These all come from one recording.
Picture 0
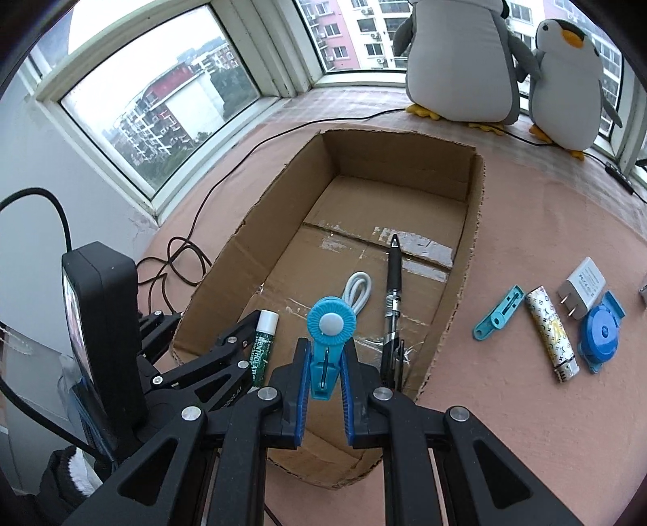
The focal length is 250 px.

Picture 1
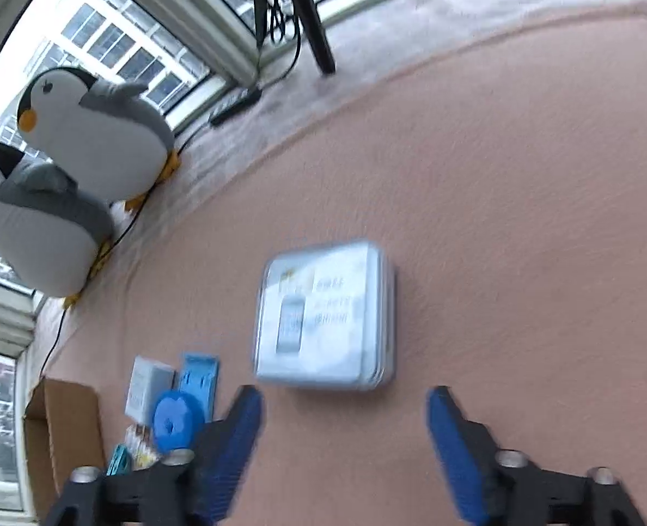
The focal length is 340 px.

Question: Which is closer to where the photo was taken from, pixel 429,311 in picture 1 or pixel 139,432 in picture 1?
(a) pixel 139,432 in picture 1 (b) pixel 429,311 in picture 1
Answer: b

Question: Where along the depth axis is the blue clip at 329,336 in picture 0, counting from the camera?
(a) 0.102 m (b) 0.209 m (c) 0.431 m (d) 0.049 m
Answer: a

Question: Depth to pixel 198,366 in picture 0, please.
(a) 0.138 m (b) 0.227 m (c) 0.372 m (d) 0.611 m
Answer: a

